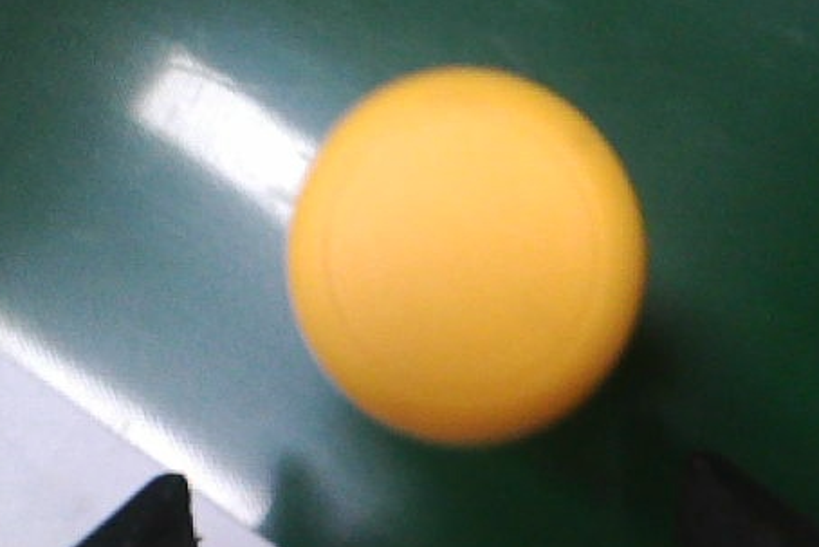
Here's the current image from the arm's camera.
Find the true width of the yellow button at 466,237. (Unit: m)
Approx. 0.038 m.

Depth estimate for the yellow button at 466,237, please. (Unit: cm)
Approx. 8.9 cm.

